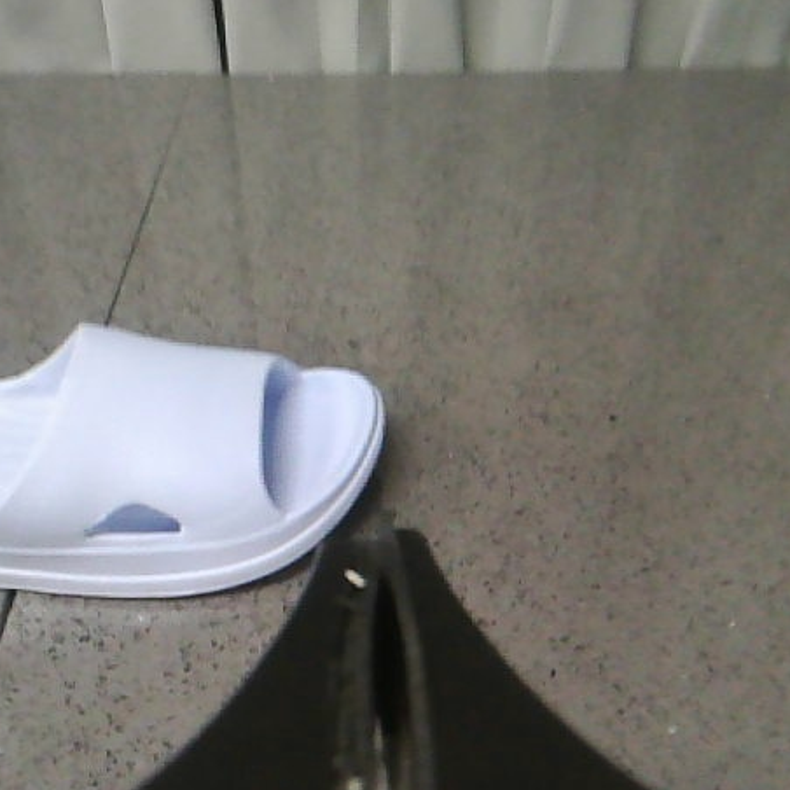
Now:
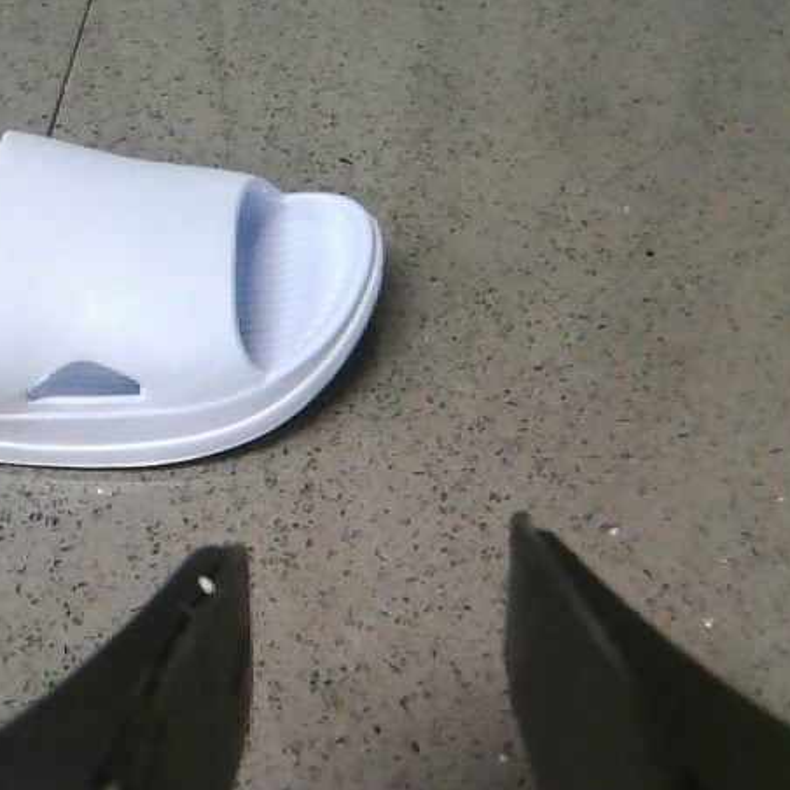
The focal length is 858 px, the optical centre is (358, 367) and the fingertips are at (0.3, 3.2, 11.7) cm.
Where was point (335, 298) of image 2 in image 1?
[344, 454]
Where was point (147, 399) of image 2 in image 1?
[185, 536]
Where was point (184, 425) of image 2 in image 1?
[215, 559]
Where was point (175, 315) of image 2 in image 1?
[212, 466]
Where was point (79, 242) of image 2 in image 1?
[137, 408]
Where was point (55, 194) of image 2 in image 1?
[119, 372]
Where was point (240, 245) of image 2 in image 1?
[266, 410]
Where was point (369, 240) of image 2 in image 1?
[373, 406]
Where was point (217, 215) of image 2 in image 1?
[248, 387]
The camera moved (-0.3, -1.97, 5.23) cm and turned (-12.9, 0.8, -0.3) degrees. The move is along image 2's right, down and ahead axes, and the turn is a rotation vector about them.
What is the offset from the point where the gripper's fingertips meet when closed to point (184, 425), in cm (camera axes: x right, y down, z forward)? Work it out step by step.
In image 1: (215, 559)
Lens distortion: small
Corrected for the turn = (215, 559) rotated by (12.9, -0.8, 0.3) degrees = (206, 362)
Disparity in y = 362 − 425 = -63 px
Pixels from centre = 362 − 367 = -5 px
Depth = (focal length × move down − pixels from centre × move ahead) ÷ disparity = (858 × (-1.97) − (-5) × 5.23) ÷ (-63) = (-1690.26 − (-26.15)) ÷ (-63) = -1664.11 ÷ (-63) = 26.4 cm
Right of the camera = (x − centre x) × depth ÷ focal length = (184 − 358) × 26.4 ÷ 858 = -5.4 cm
Down from the camera = (y − centre y) × depth ÷ focal length = (425 − 367) × 26.4 ÷ 858 = 1.8 cm
Offset = (right, down, depth) − fingertips = (-5.4, 1.8, 26.4) − (0.3, 3.2, 11.7) = (-5.7, -1.4, 14.7) cm
Between the fingers? no
